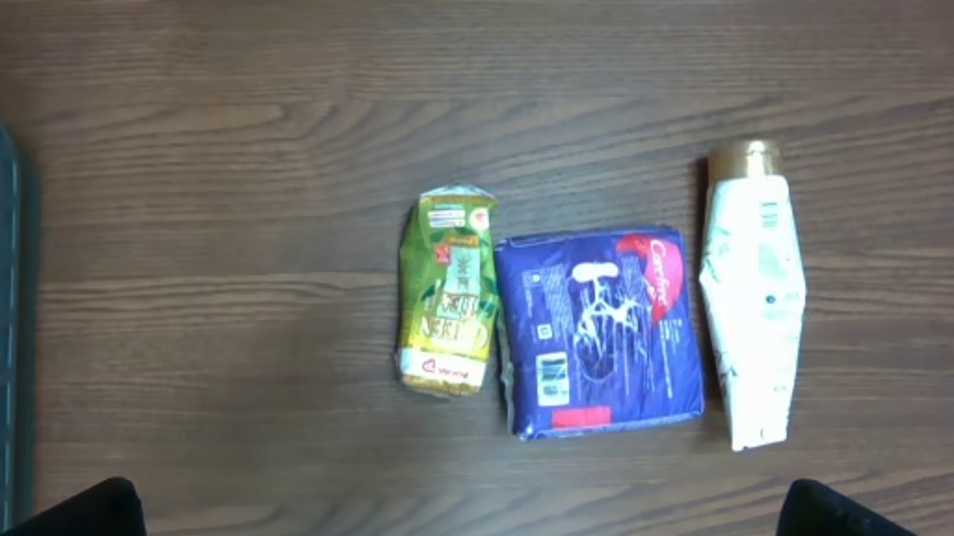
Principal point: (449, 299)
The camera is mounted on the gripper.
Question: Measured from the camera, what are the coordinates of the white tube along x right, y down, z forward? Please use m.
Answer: (0.208, -0.015, 0.413)

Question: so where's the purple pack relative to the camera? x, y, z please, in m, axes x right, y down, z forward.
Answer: (0.096, 0.046, 0.377)

